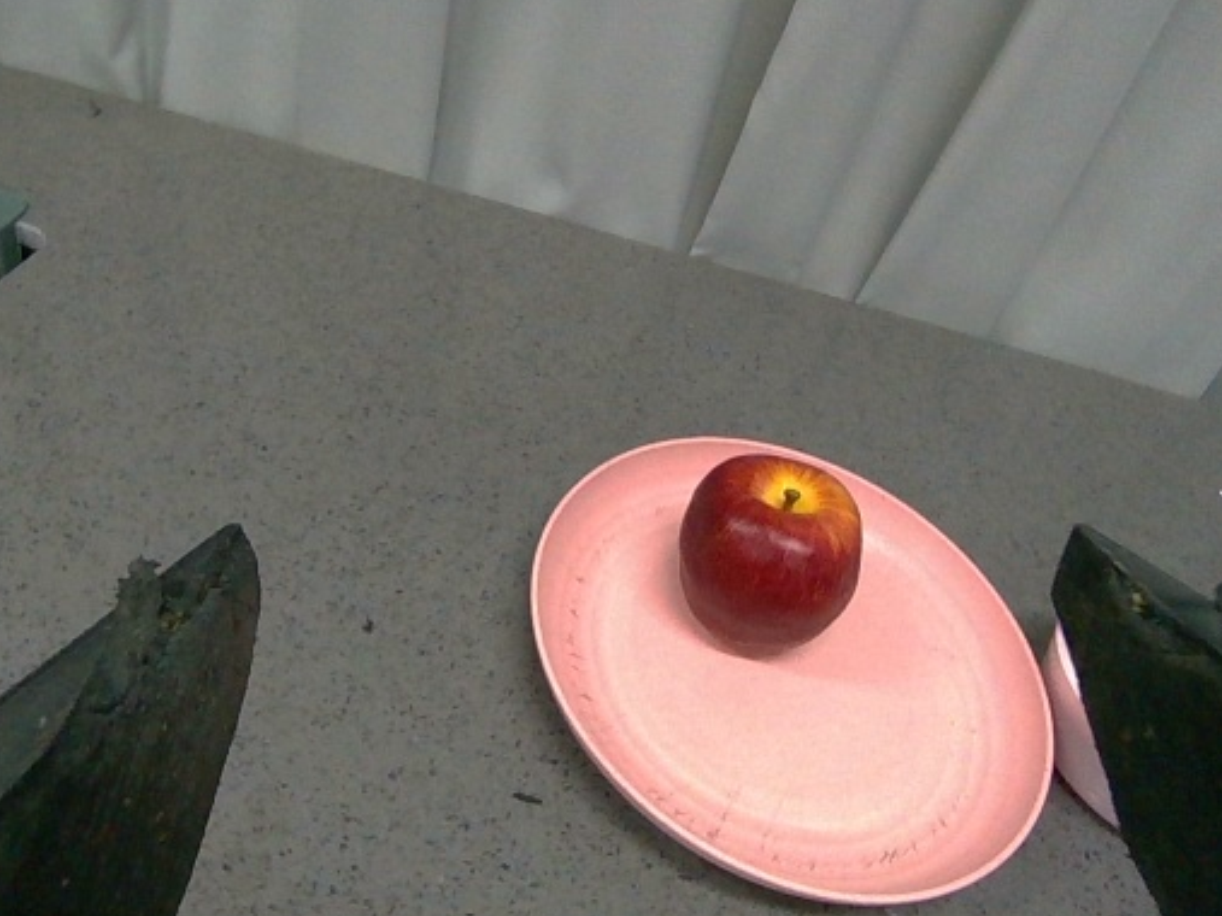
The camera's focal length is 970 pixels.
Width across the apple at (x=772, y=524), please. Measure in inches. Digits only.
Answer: 2.8
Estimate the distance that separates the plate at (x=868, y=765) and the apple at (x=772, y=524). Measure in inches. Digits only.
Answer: 4.2
